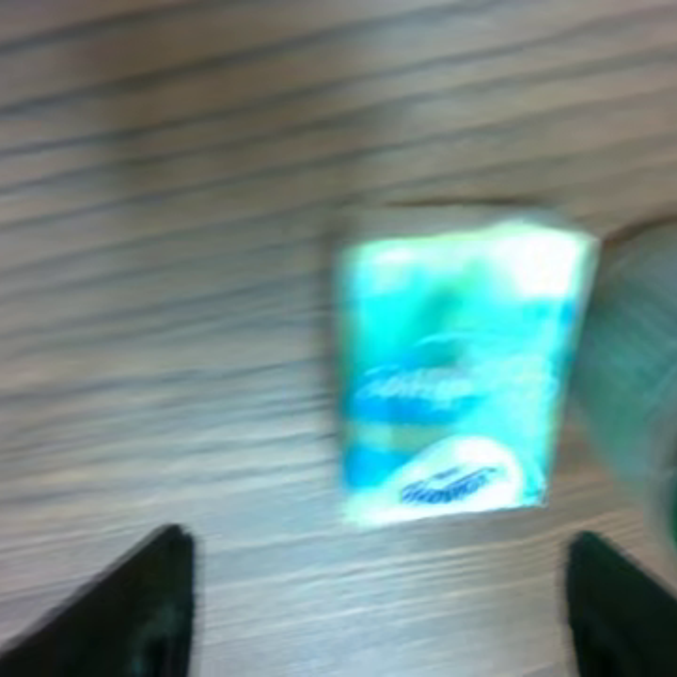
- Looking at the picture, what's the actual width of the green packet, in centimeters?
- ~5.1cm.
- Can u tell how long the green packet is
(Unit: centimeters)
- ~7.3cm.
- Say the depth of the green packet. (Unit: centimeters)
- ~12.5cm.
